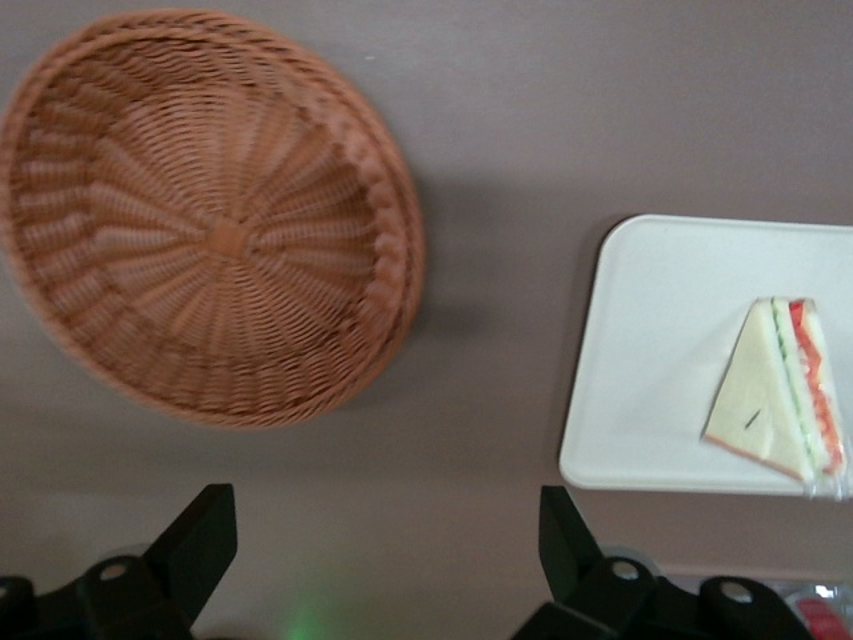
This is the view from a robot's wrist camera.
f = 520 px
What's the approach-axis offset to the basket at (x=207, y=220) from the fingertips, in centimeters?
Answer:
24.6 centimeters
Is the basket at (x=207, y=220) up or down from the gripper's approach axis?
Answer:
up
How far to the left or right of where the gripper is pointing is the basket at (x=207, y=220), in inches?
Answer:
6.1 inches left
